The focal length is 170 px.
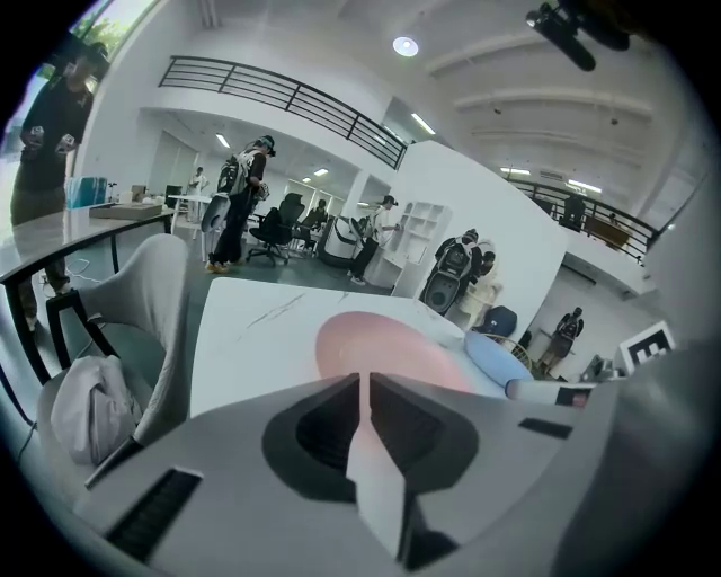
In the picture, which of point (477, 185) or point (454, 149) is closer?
point (477, 185)

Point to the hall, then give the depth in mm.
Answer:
[242,196], 1438 mm

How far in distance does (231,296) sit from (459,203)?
10.825 ft

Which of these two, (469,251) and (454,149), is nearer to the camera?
(469,251)

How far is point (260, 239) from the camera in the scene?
2169 millimetres

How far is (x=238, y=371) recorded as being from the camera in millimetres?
161

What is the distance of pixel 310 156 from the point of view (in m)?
3.391

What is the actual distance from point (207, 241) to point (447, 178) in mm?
3955

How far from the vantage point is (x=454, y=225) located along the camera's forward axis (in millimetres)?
2553

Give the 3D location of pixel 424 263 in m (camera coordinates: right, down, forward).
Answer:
(1.090, -0.475, 2.804)

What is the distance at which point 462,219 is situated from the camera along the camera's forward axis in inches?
96.03

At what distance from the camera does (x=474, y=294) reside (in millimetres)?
2084

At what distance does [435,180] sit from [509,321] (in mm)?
2860

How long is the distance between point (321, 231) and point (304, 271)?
1552 millimetres

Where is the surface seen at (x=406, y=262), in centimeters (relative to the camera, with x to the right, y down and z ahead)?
(73.8, -46.6, 268.9)

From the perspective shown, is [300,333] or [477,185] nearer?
[300,333]

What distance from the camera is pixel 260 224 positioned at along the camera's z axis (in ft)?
7.171

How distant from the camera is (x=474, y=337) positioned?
474 mm
